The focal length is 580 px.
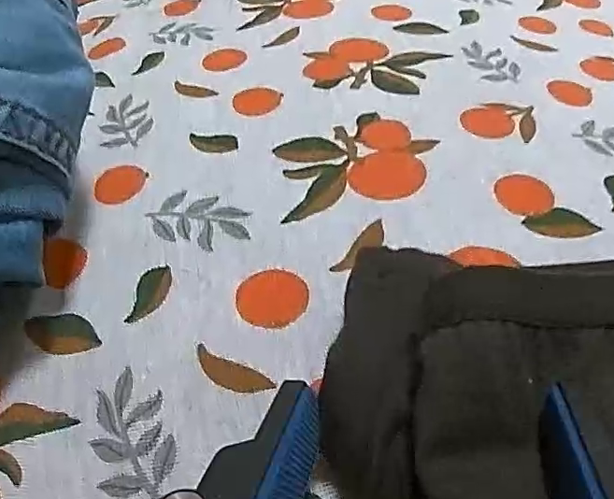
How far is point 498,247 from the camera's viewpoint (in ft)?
0.558

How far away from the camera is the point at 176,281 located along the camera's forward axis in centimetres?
17.1

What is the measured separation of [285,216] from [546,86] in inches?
5.22

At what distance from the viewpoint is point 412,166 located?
0.197 m

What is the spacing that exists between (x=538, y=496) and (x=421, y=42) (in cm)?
21.4

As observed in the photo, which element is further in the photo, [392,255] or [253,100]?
[253,100]

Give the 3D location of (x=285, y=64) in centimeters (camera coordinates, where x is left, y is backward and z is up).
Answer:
(1.2, -24.7, 8.1)

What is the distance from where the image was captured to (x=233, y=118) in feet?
0.729

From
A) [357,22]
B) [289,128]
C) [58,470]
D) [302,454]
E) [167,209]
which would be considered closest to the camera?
[302,454]

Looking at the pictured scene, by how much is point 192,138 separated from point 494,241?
0.118 m

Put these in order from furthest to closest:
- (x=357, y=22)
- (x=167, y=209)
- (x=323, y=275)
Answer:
(x=357, y=22), (x=167, y=209), (x=323, y=275)

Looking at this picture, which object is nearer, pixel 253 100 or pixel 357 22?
pixel 253 100

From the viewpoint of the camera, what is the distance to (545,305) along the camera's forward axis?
0.442 ft

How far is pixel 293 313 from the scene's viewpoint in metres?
0.160

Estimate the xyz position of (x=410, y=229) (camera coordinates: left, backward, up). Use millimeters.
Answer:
(-32, -178, 6)

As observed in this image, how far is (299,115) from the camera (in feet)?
0.724

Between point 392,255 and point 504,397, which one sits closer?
point 504,397

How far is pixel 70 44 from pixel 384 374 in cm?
14.2

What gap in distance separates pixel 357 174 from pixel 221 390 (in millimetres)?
89

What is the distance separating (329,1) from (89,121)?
142mm

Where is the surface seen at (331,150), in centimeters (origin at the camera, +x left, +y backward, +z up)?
(-0.8, -20.5, 3.5)

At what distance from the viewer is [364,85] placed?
0.232m

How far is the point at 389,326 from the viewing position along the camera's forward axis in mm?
137
